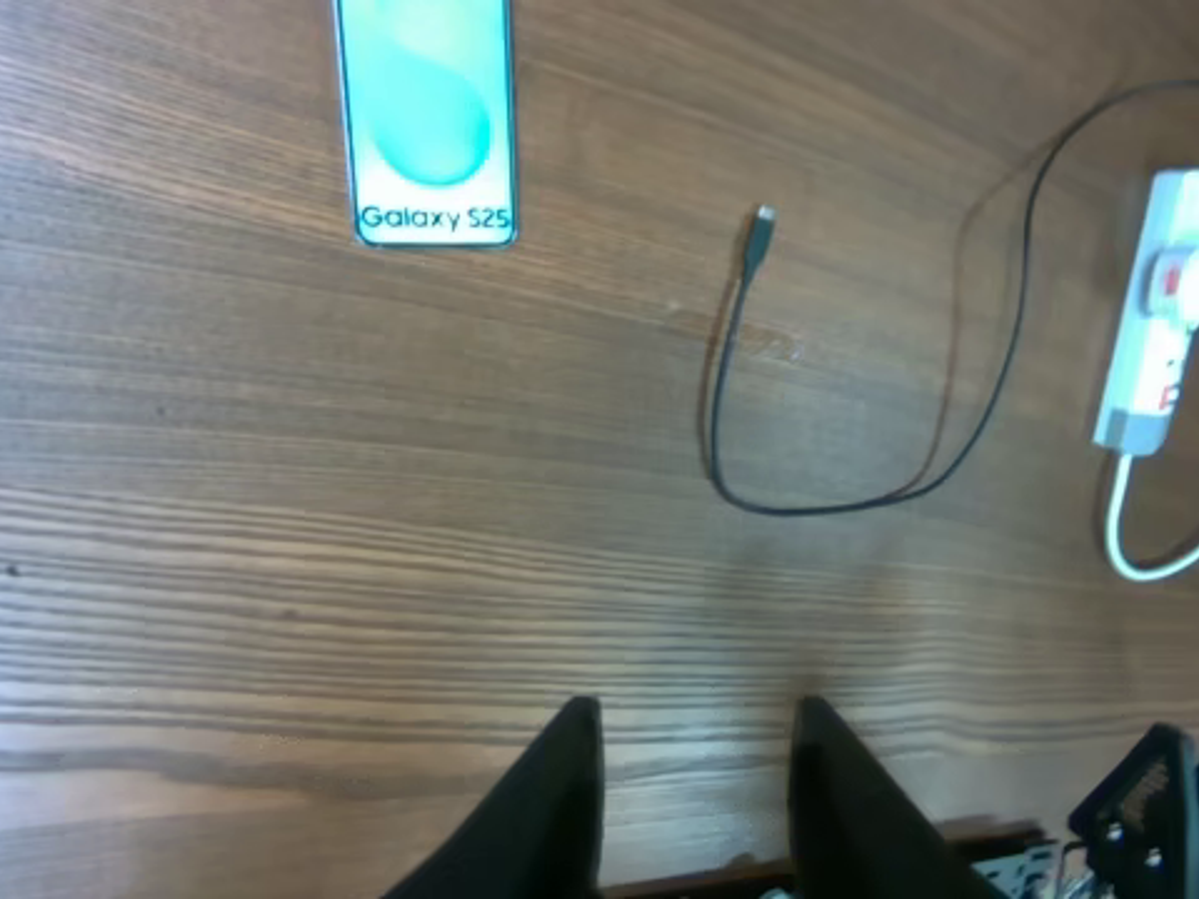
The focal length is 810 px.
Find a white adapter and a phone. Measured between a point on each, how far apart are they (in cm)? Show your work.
White adapter: at (1185, 295), depth ≈ 54.4 cm
Phone: at (423, 48), depth ≈ 34.2 cm
Difference across the image ≈ 44.9 cm
Depth difference = 54.4 − 34.2 = 20.2 cm
Straight-line distance = √(difference across the image² + depth difference²) = √(44.9² + 20.2²) = 49.2 cm
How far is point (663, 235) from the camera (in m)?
0.42
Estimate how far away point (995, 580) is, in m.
0.60
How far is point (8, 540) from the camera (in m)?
0.32
